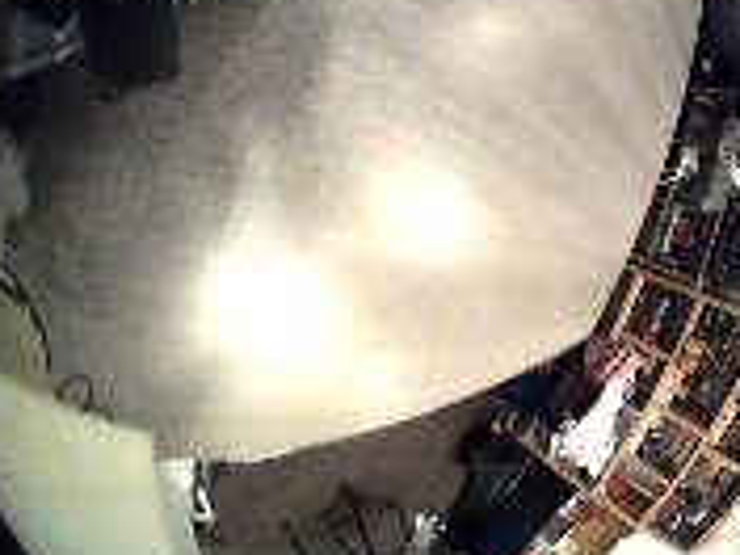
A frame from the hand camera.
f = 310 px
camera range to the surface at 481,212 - 214mm
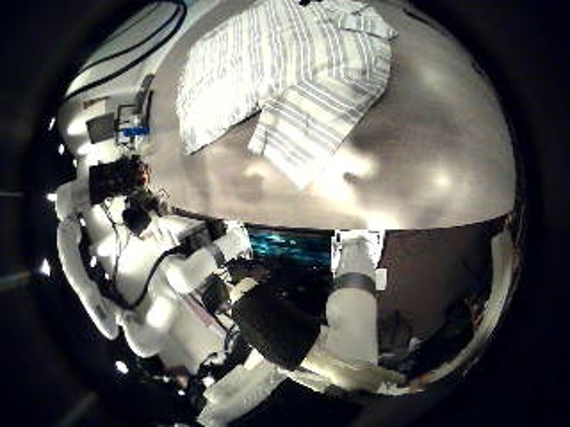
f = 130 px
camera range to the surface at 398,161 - 167mm
